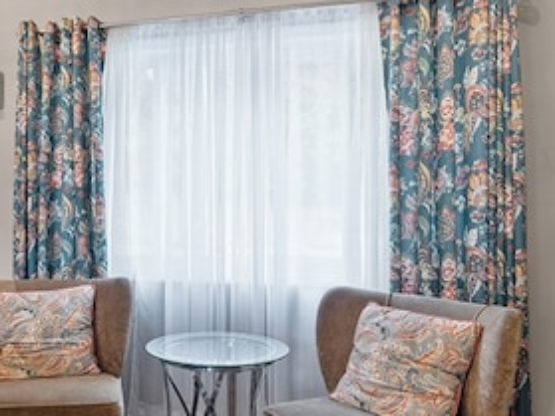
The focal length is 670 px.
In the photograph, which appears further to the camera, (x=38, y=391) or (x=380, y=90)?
(x=380, y=90)

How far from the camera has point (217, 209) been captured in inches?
131

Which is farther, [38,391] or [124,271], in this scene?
[124,271]

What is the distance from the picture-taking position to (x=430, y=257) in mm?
2991

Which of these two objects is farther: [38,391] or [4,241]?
[4,241]

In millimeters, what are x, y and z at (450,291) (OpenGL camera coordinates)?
(709, -351, -2978)

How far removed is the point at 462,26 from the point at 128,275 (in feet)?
6.45

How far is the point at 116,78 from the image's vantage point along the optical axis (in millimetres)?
3425

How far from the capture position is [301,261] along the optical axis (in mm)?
3268

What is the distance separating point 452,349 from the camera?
246 centimetres

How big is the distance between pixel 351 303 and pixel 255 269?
591 millimetres

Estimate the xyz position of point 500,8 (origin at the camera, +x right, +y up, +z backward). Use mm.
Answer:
(898, 823, -2943)

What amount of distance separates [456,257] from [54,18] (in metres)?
2.40

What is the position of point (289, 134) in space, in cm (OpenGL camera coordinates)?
(4, 35, -326)

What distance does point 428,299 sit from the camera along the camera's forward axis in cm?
274

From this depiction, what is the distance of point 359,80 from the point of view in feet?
10.4

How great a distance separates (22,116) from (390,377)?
7.30 feet

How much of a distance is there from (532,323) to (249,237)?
4.20 ft

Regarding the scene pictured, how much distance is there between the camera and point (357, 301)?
9.32 ft

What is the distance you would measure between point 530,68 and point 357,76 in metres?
0.71

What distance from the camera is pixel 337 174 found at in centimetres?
322
